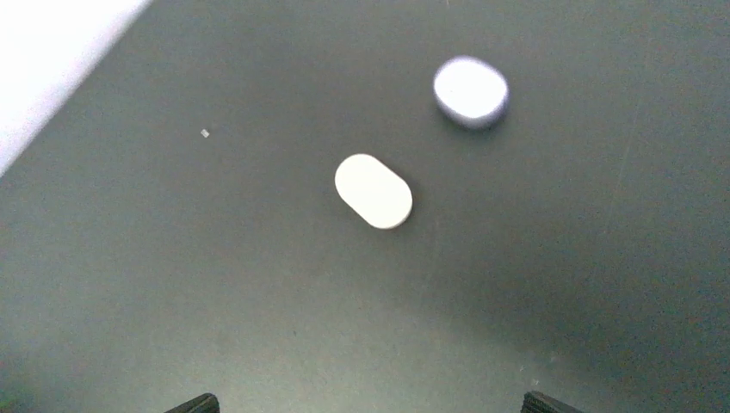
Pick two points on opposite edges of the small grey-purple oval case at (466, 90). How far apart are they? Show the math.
Physical span ≈ 6.2 cm
Endpoints: (436, 75), (504, 109)
Span in pixels = √((504 − 436)² + (109 − 75)²) = 76 px
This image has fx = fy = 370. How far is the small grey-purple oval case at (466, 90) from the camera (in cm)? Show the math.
Depth = focal length × physical span ÷ span in pixels = 370 × 6.2 ÷ 76 = 30.2 cm
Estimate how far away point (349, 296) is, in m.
0.272
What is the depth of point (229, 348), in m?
0.280
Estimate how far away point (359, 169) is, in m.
0.297
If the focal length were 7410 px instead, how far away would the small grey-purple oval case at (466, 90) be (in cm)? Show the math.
Depth = focal length × physical span ÷ span in pixels = 7410 × 6.2 ÷ 76 = 604.5 cm
